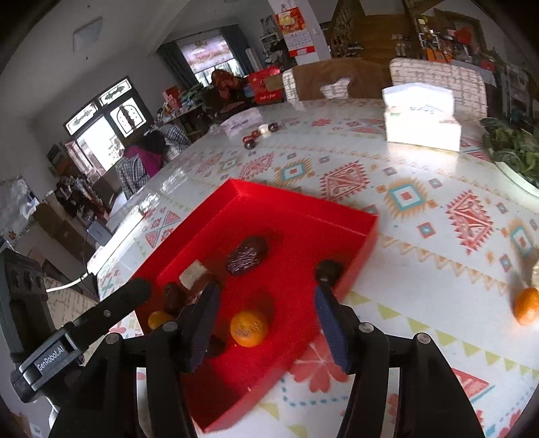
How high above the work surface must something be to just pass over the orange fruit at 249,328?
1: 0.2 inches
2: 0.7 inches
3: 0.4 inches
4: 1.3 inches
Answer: 4
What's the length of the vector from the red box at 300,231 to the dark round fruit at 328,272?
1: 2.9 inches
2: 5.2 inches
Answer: 1
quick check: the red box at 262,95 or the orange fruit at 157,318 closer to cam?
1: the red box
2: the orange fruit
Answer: 2
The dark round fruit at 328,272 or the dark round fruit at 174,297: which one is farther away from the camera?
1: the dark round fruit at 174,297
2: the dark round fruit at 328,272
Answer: 1
